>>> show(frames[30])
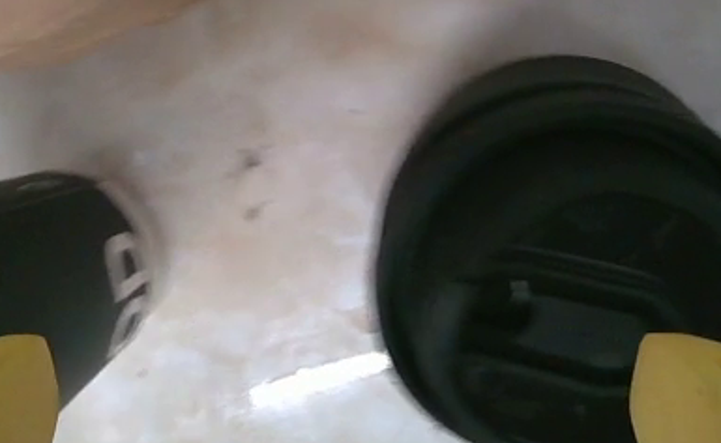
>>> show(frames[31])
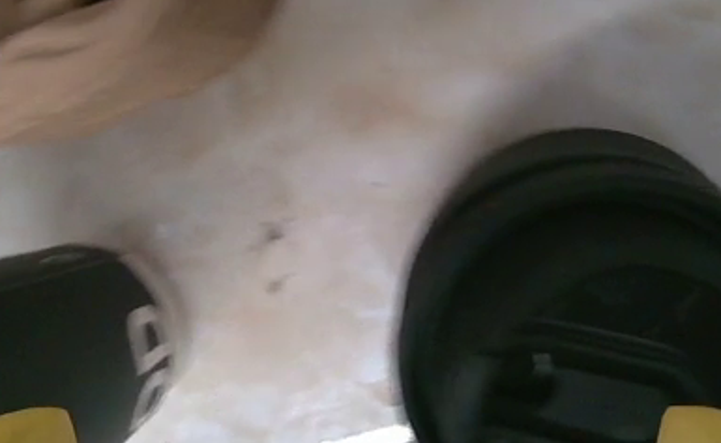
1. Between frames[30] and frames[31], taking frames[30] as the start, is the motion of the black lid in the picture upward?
no
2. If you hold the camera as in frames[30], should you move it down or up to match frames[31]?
up
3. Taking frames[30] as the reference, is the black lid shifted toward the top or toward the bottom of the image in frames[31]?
toward the bottom
